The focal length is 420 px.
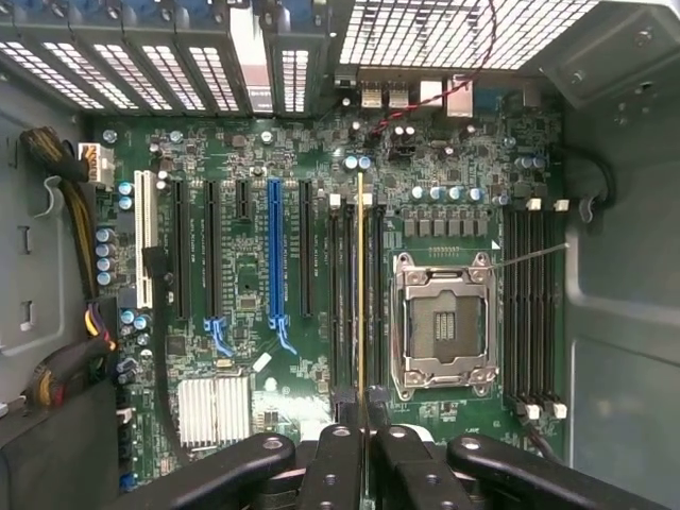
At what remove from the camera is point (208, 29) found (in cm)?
16.8

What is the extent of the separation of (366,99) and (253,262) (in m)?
0.13

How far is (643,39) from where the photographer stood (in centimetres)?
18.4

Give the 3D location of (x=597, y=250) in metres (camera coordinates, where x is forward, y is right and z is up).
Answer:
(0.277, 0.173, 0.007)

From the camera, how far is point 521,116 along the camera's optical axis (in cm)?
29.5

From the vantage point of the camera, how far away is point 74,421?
0.673 feet

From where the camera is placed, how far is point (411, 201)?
0.948 feet

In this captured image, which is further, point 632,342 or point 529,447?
point 529,447

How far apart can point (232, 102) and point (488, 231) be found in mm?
191

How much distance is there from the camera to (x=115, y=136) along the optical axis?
0.27 meters

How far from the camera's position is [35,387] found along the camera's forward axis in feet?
0.66

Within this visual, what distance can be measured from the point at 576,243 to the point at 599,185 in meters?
0.05

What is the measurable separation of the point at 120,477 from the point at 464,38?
333 mm

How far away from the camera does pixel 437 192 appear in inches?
11.09

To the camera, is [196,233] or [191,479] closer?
[191,479]

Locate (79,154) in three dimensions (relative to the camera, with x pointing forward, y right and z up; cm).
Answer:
(25.9, -16.3, 6.6)

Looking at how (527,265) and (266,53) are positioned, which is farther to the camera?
(527,265)

